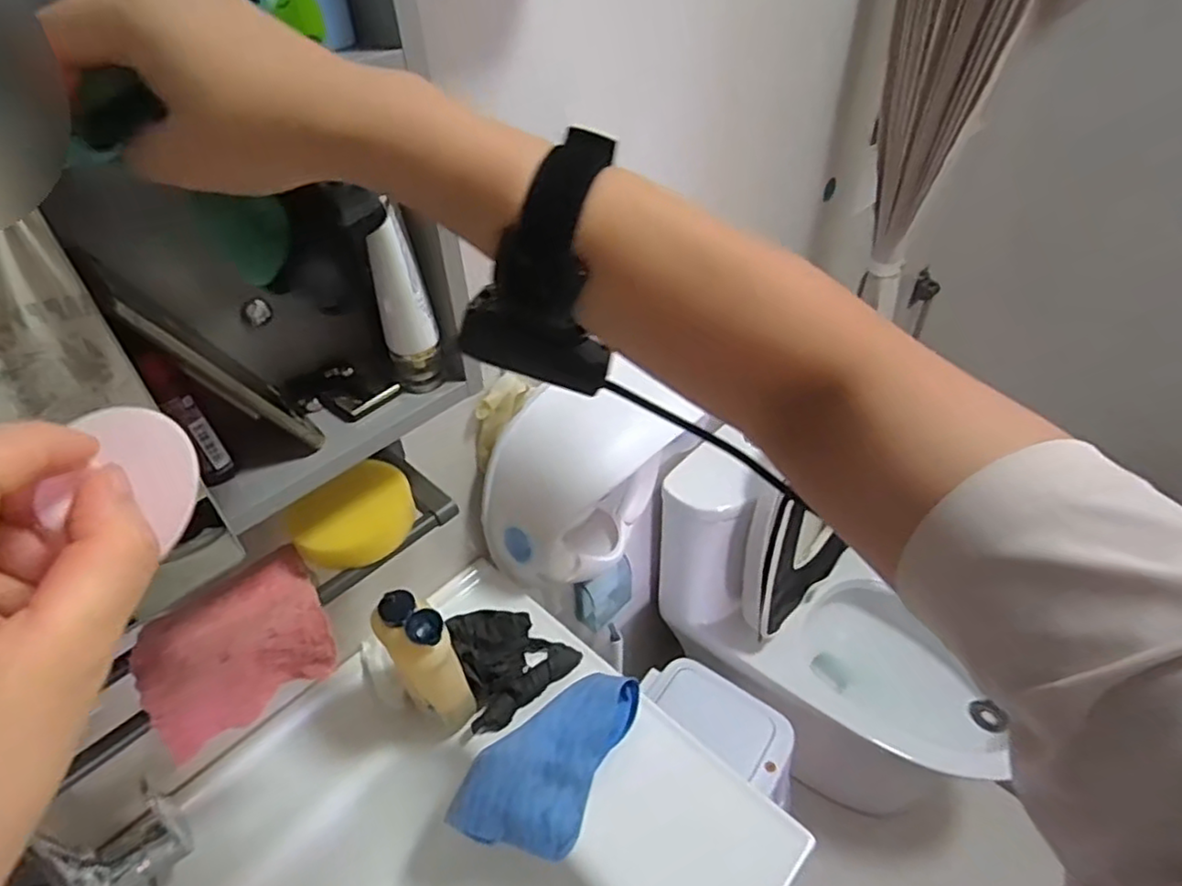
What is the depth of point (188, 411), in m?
0.40
